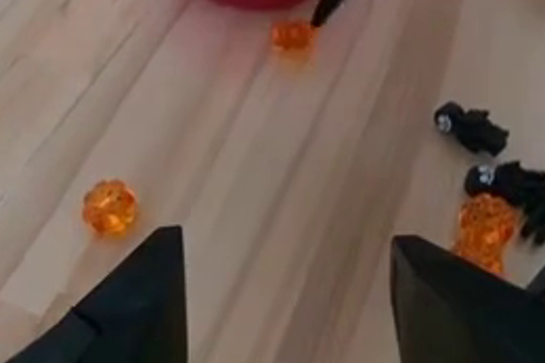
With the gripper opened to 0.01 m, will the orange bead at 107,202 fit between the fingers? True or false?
false
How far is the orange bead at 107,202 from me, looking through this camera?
approx. 0.289 m
